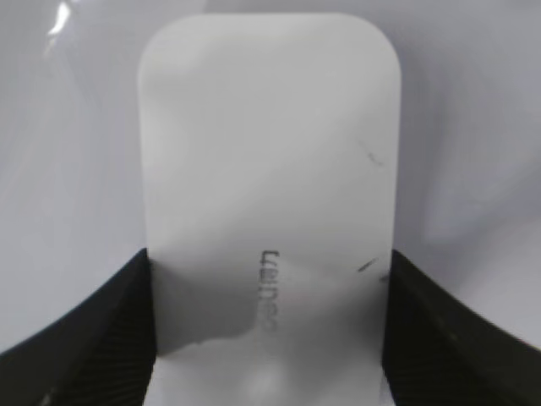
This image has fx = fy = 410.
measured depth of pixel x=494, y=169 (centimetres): 12.5
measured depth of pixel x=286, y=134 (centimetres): 9.8
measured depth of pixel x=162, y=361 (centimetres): 11.0
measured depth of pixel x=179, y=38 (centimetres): 9.5
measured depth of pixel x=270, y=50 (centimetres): 9.5
